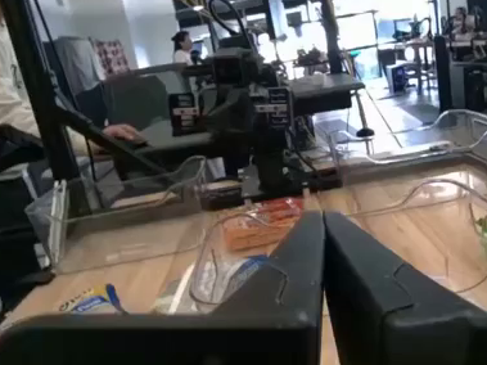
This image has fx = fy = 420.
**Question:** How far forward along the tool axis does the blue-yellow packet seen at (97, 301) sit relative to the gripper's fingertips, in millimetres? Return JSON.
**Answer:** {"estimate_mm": 256}

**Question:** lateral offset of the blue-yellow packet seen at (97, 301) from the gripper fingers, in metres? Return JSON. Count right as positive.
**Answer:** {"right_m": -0.209}

